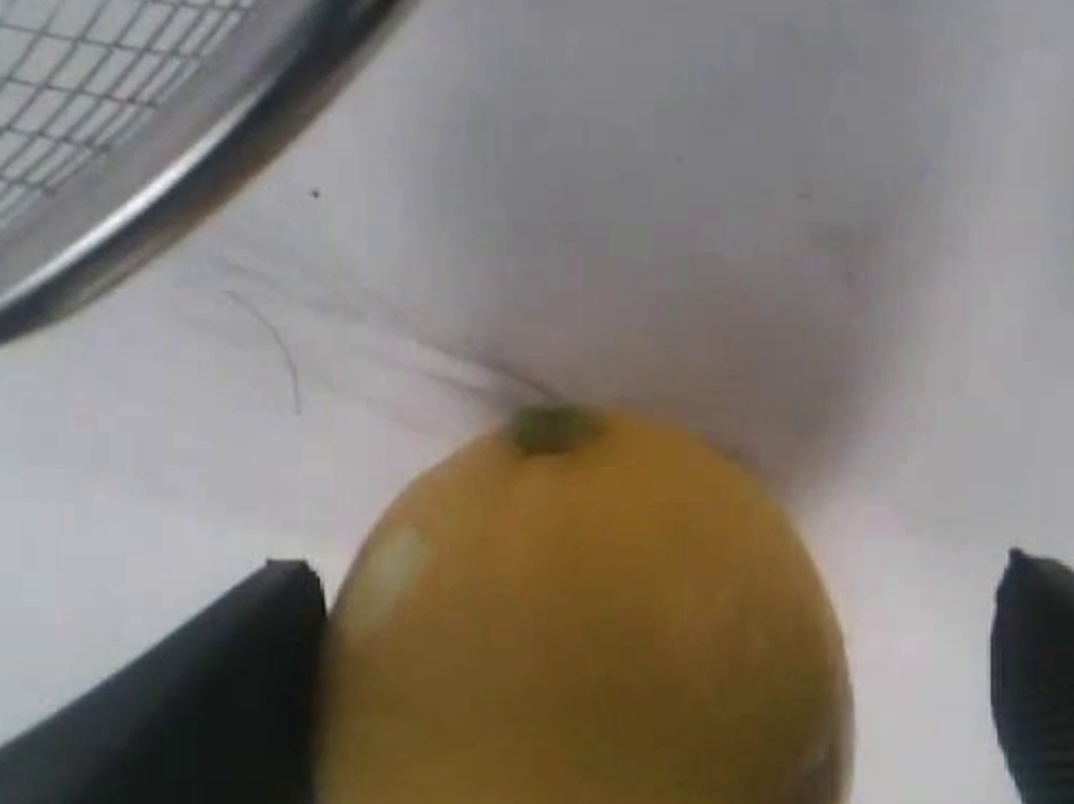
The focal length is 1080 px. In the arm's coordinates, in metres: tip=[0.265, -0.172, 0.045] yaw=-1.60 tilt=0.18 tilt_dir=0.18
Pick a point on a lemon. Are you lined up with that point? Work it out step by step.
Lemon: at (590, 684)
Spot straight below the gripper: (664, 635)
Offset right in the image ≈ -0.006 m
Offset up in the image ≈ 0.007 m, after correcting for the viewing angle (in raw pixels, the point is below the landing spot)
Image right, in the arm's axes = (cos(yaw), sin(yaw)) = (cos(-1.60), sin(-1.60)) = (-0.029, -1.000)
Image up, in the arm's axes = (-sin(yaw), cos(yaw)) = (1.000, -0.029)
Move = offset right · image right + offset up · image up = -0.006 · (-0.029, -1.000) + 0.007 · (1.000, -0.029) = (0.007, 0.006) m
New position = tip + move = (0.265, -0.172) + (0.007, 0.006) = (0.272, -0.166) m
Distance to move = √(0.007² + 0.006²) = 0.009 m
Lined up (within 0.02 m)? 0.009 < 0.02, so yes
